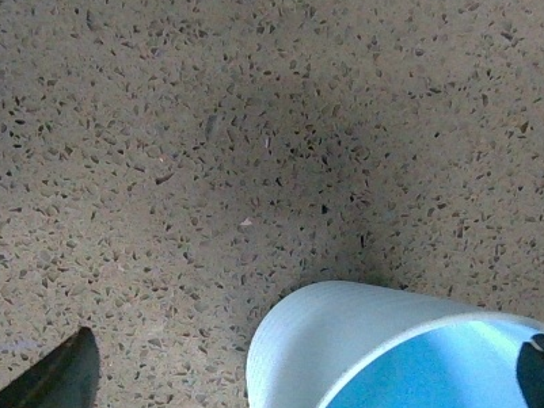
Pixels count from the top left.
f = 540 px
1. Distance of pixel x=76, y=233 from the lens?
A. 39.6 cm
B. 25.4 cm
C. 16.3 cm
C
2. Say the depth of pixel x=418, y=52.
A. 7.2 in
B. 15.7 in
A
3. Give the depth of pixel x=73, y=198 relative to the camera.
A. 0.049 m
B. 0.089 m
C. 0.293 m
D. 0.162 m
D
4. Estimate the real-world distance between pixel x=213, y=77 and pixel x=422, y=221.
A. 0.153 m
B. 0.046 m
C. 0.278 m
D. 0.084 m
D
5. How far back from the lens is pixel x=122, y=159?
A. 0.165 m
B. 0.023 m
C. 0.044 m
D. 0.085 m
A
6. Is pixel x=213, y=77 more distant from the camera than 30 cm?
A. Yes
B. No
B
